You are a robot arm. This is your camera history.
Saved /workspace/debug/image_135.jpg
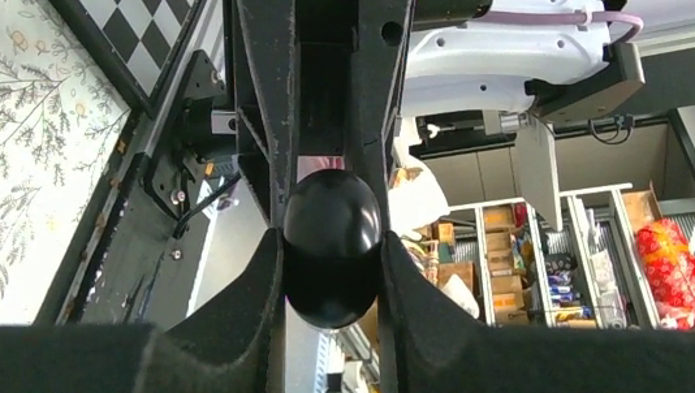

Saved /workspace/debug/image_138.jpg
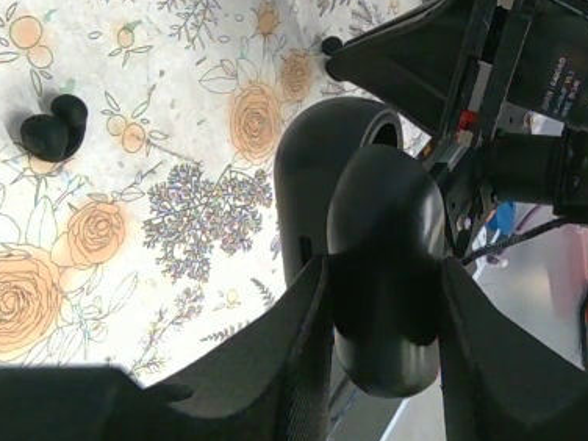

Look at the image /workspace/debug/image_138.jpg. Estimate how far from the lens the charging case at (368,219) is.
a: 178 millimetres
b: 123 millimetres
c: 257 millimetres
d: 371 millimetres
b

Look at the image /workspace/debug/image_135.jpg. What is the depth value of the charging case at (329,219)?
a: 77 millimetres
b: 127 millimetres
b

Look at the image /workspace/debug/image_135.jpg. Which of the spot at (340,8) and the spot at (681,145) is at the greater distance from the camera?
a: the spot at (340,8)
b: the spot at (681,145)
b

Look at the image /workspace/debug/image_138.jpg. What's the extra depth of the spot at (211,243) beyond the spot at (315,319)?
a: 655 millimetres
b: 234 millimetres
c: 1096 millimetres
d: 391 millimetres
b

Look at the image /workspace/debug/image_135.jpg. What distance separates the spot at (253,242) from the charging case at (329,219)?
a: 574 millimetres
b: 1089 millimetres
a

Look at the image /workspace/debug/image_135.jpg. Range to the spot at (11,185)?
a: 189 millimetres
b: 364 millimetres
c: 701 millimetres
b

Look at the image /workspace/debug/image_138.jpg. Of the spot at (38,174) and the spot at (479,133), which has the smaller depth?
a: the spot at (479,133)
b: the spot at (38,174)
b

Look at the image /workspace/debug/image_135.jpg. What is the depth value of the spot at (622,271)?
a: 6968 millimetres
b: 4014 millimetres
b

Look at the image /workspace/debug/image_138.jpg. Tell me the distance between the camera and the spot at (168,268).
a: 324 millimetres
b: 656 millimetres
a

